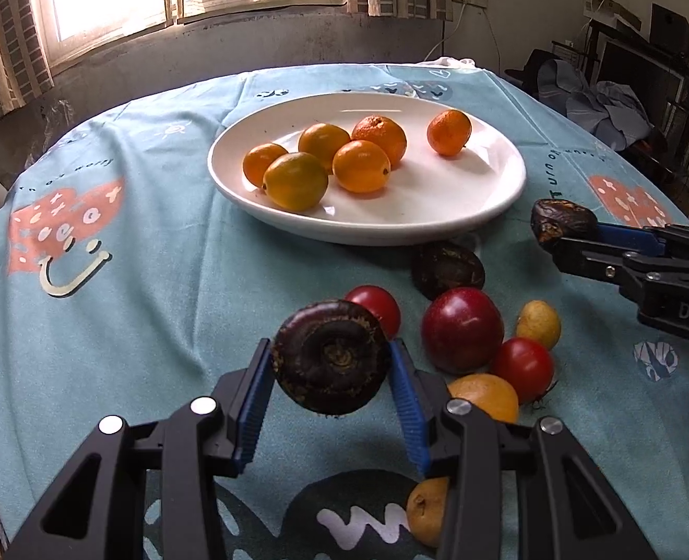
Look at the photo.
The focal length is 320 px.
Q1. How far does pixel [375, 183] lie from the point of view of this shot?
(A) 70 mm
(B) 365 mm
(C) 210 mm
(D) 121 mm
A1. (C)

Q2. Relative to the camera, is pixel [113, 235] farther off than pixel [287, 52]?
(A) No
(B) Yes
A2. (A)

Q3. Is pixel [72, 298] less than 70 mm away from where the picture was taken?
(A) Yes
(B) No
A3. (B)

Q4. Looking at this photo, what's the depth of pixel [444, 147]?
(A) 167 mm
(B) 257 mm
A4. (B)

Q5. Pixel [245, 142] further away than pixel [484, 329]?
(A) No
(B) Yes
A5. (B)

Q6. Any idea how far pixel [484, 329] is from pixel [113, 235]?
(A) 251 mm
(B) 434 mm
A6. (A)

